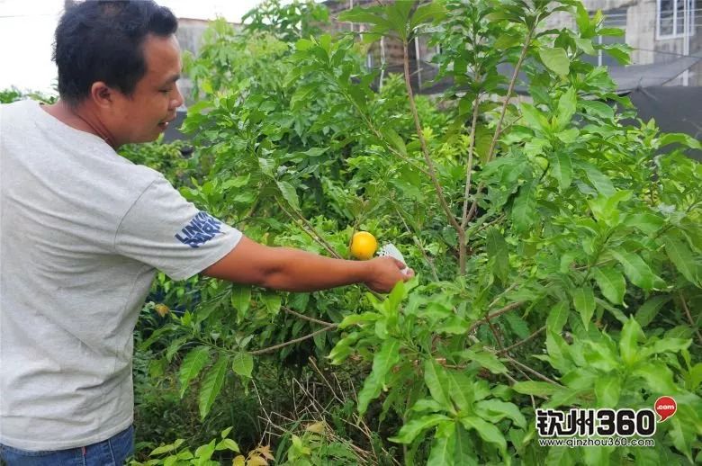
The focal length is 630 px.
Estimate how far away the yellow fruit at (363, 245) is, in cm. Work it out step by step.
Edges: (363, 231), (363, 260)
Actual size ≈ 10.8 cm
Apparent size = 260 − 231 = 29 px
Depth = focal length × actual size / apparent size = 630 × 10.8 / 29 = 234.6 cm
